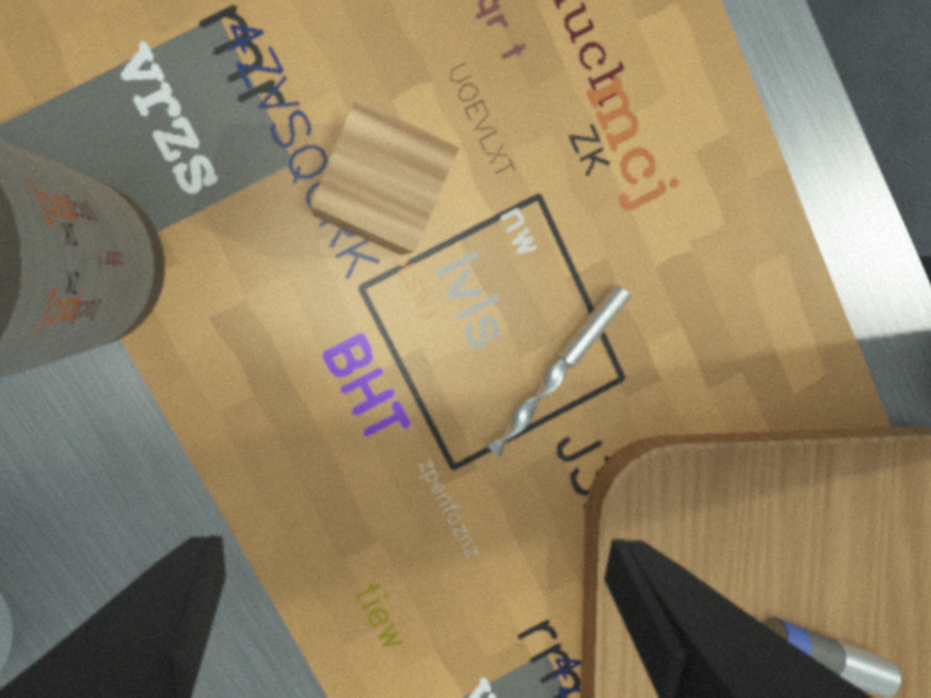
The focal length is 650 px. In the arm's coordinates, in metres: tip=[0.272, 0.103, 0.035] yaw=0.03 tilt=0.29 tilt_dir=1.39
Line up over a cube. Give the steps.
Cube: at (383, 179)
Going straight down, the gripper lands at: (373, 420)
Gap right in the image ≈ -0.001 m
Gap up in the image ≈ 0.078 m
Image right, in the arm's axes = (cos(yaw), sin(yaw)) = (cos(0.03), sin(0.03)) = (1.000, 0.030)
Image up, in the arm's axes = (-sin(yaw), cos(yaw)) = (-0.030, 1.000)
Move = gap right × image right + gap up × image up = -0.001 × (1.000, 0.030) + 0.078 × (-0.030, 1.000) = (-0.003, 0.078) m
Target = tip + move = (0.272, 0.103) + (-0.003, 0.078) = (0.269, 0.181) m
Length of the move = √((-0.003)² + 0.078²) = 0.078 m
Lined up to begin with (within 0.02 m)? 0.078 ≥ 0.02, so no
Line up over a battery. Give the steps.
Battery: at (842, 658)
Going straight down, the gripper lands at: (373, 420)
Gap right in the image ≈ 0.173 m
Gap up in the image ≈ -0.086 m
Image right, in the arm's axes = (cos(yaw), sin(yaw)) = (cos(0.03), sin(0.03)) = (1.000, 0.030)
Image up, in the arm's axes = (-sin(yaw), cos(yaw)) = (-0.030, 1.000)
Move = gap right × image right + gap up × image up = 0.173 × (1.000, 0.030) + (-0.086) × (-0.030, 1.000) = (0.176, -0.081) m
Target = tip + move = (0.272, 0.103) + (0.176, -0.081) = (0.448, 0.022) m
Length of the move = √(0.176² + (-0.081)²) = 0.194 m
Lined up to begin with (within 0.02 m)? 0.194 ≥ 0.02, so no
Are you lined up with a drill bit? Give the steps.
Drill bit: at (563, 362)
Going straight down, the gripper lands at: (373, 420)
Gap right in the image ≈ 0.067 m
Gap up in the image ≈ 0.022 m
Image right, in the arm's axes = (cos(yaw), sin(yaw)) = (cos(0.03), sin(0.03)) = (1.000, 0.030)
Image up, in the arm's axes = (-sin(yaw), cos(yaw)) = (-0.030, 1.000)
Move = gap right × image right + gap up × image up = 0.067 × (1.000, 0.030) + 0.022 × (-0.030, 1.000) = (0.066, 0.024) m
Target = tip + move = (0.272, 0.103) + (0.066, 0.024) = (0.338, 0.127) m
Length of the move = √(0.066² + 0.024²) = 0.070 m
Lined up (within 0.02 m)? 0.070 ≥ 0.02, so no
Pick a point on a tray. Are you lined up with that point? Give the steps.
Tray: at (813, 544)
Going straight down, the gripper lands at: (373, 420)
Gap right in the image ≈ 0.170 m
Gap up in the image ≈ -0.048 m
Image right, in the arm's axes = (cos(yaw), sin(yaw)) = (cos(0.03), sin(0.03)) = (1.000, 0.030)
Image up, in the arm's axes = (-sin(yaw), cos(yaw)) = (-0.030, 1.000)
Move = gap right × image right + gap up × image up = 0.170 × (1.000, 0.030) + (-0.048) × (-0.030, 1.000) = (0.171, -0.043) m
Target = tip + move = (0.272, 0.103) + (0.171, -0.043) = (0.443, 0.060) m
Length of the move = √(0.171² + (-0.043)²) = 0.176 m
Lined up (within 0.02 m)? 0.176 ≥ 0.02, so no
